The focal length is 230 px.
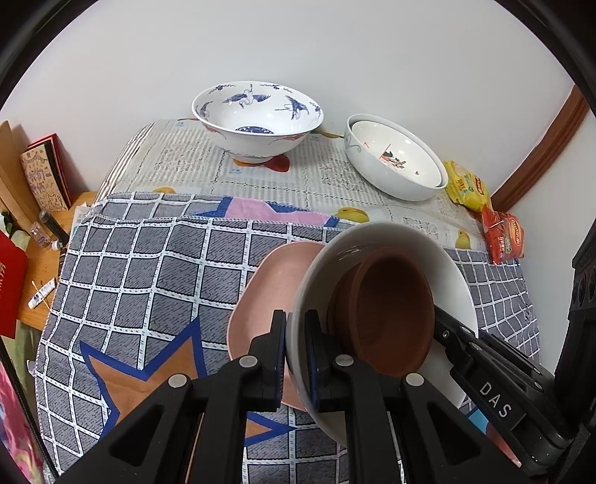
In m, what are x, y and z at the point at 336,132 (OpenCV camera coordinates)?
(0.084, -0.249, 0.398)

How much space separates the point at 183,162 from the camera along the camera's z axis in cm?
28.1

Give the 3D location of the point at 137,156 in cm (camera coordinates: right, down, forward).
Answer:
(-24.4, -15.9, 26.8)

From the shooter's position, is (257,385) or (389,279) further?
(389,279)

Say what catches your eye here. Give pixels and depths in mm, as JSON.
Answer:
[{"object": "checked cloth", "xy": [149, 268], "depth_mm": 189}, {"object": "white plate", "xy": [456, 283], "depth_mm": 122}]

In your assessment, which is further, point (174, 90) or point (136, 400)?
point (174, 90)

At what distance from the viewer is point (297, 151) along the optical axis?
345 millimetres

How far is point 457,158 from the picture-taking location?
435 mm

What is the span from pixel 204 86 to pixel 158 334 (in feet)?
1.275

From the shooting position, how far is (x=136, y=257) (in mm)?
194

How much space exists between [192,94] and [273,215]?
29.5 cm

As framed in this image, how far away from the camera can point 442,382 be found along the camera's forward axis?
0.108 m

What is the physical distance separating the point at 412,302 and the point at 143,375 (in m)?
0.203

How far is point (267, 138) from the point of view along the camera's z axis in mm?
226

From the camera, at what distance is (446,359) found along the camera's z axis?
11.7 centimetres

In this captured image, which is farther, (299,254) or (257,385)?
(299,254)

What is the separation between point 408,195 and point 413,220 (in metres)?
0.041

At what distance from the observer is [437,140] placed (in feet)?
1.305
